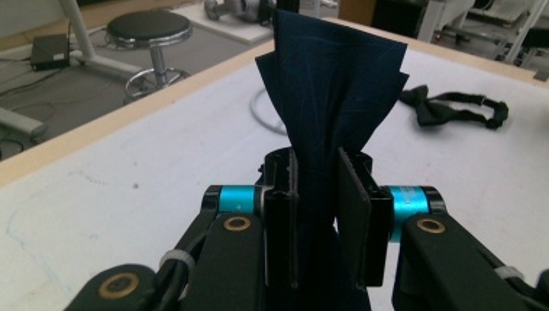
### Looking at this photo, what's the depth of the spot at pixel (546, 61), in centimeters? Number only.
211.5

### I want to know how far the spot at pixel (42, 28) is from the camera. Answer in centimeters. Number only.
204.2

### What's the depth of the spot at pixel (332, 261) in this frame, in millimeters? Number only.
101

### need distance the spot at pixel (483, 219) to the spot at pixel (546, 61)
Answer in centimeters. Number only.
260.2

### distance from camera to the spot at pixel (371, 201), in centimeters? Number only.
7.5

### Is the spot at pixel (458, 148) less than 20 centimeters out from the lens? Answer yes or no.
No.

